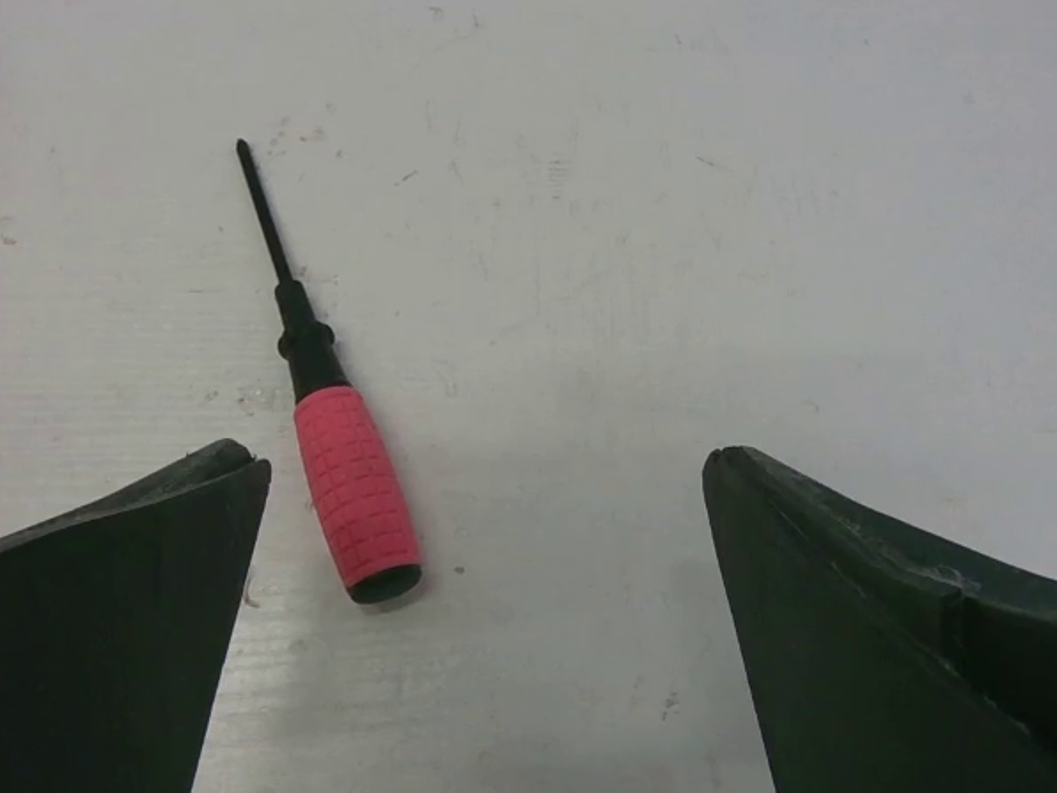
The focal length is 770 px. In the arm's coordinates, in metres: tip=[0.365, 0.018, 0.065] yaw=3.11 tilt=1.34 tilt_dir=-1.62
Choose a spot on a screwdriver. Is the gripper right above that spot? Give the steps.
Screwdriver: pixel (355, 492)
Where the gripper would land: (468, 542)
Offset right in the image ≈ -0.028 m
Offset up in the image ≈ 0.006 m
Image right, in the arm's axes = (cos(yaw), sin(yaw)) = (cos(3.11), sin(3.11)) = (-1.000, 0.032)
Image up, in the arm's axes = (-sin(yaw), cos(yaw)) = (-0.032, -1.000)
Move = offset right × image right + offset up × image up = -0.028 × (-1.000, 0.032) + 0.006 × (-0.032, -1.000) = (0.028, -0.007) m
New position = tip + move = (0.365, 0.018) + (0.028, -0.007) = (0.393, 0.011) m
Length of the move = √(0.028² + (-0.007)²) = 0.029 m
Lined up (within 0.02 m)? 0.029 ≥ 0.02, so no
